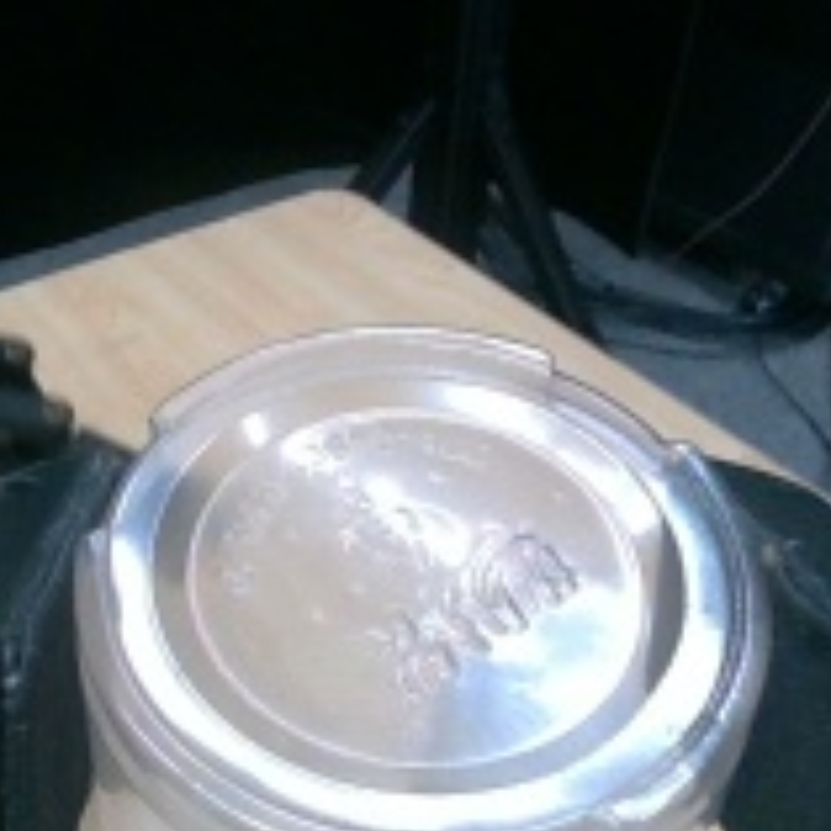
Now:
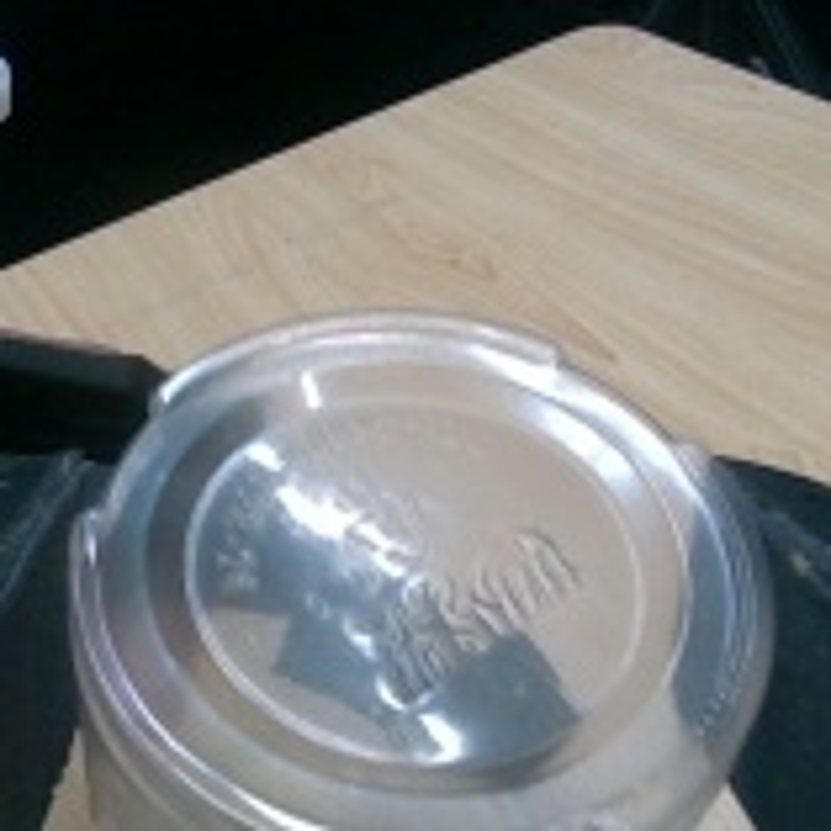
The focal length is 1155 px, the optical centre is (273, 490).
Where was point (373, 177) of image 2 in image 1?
[119, 313]
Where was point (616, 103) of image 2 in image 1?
[337, 267]
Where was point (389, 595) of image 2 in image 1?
moved
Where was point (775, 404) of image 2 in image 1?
hidden
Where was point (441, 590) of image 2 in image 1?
moved
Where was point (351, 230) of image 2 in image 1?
[95, 364]
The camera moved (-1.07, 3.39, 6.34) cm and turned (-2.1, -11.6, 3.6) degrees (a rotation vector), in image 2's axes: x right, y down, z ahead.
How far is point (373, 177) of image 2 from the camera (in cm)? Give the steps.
Same point in image 1: (119, 313)
Lens distortion: small
With the camera's turn undone = (119, 313) rotated by (2.1, 11.6, -3.6) degrees = (341, 273)
Disparity in y = 273 - 177 = 96 px
Pixels from centre = 273 - 490 = -217 px
Depth = (focal length * move down - pixels from centre * move ahead) / disparity = (1155 * 3.39 - (-217) * 6.34) / 96 = (3915.45 - (-1375.78)) / 96 = 5291.23 / 96 = 55.1 cm
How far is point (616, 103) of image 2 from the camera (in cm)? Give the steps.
Same point in image 1: (337, 267)
Lens distortion: small
With the camera's turn undone = (337, 267) rotated by (2.1, 11.6, -3.6) degrees = (563, 204)
Disparity in y = 204 - 103 = 101 px
Pixels from centre = 204 - 490 = -286 px
Depth = (focal length * move down - pixels from centre * move ahead) / disparity = (1155 * 3.39 - (-286) * 6.34) / 101 = (3915.45 - (-1813.24)) / 101 = 5728.69 / 101 = 56.7 cm
